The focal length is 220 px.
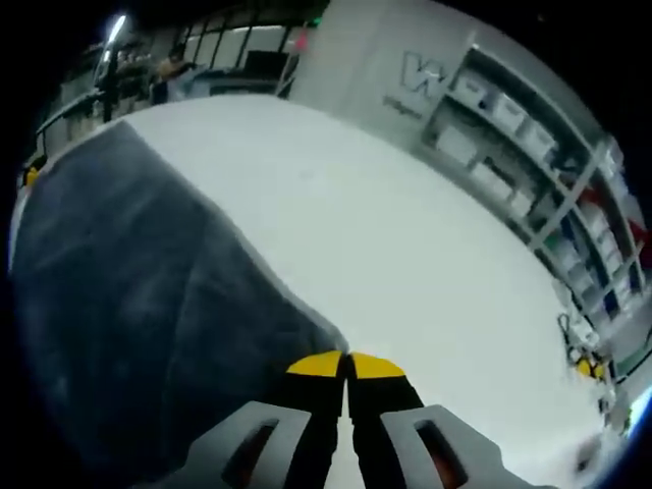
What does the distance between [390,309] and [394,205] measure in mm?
206

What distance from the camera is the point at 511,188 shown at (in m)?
1.570

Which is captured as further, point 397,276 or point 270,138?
point 270,138

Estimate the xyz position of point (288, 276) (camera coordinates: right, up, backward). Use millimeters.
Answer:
(-41, -19, -175)

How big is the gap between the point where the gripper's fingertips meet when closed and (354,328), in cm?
3.7

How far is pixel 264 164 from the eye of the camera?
0.291 meters

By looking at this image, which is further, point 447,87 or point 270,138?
point 447,87

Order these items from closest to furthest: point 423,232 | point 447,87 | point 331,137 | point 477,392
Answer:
point 477,392, point 423,232, point 331,137, point 447,87

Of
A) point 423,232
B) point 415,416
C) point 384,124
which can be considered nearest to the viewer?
point 415,416

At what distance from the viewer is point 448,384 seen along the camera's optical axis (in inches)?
5.98

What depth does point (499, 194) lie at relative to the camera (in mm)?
1630

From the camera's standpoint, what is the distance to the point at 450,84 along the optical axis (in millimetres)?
1145

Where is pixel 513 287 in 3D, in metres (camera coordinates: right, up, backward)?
(0.365, -0.071, -0.340)

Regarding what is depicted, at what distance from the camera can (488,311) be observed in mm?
248

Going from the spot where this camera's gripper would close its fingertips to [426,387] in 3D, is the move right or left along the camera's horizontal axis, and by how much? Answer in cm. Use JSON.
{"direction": "right", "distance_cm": 6.1}

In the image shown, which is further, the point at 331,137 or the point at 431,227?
the point at 331,137

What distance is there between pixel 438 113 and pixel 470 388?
2.463m

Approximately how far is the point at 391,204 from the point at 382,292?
0.623ft

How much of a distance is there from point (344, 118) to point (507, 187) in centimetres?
194.4

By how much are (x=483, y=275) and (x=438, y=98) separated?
165.0cm

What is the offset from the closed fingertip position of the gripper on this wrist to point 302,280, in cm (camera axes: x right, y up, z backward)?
(-4.2, 3.3, -5.0)

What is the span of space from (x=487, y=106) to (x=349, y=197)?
190.0 cm

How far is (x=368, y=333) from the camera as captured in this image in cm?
16.5

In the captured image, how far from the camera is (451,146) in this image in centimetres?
162.7

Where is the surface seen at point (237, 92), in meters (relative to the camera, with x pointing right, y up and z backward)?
(-1.035, 1.657, -1.573)

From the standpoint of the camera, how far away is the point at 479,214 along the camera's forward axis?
1.876ft

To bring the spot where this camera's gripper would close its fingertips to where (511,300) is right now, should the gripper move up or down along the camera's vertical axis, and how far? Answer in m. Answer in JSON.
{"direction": "down", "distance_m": 0.031}
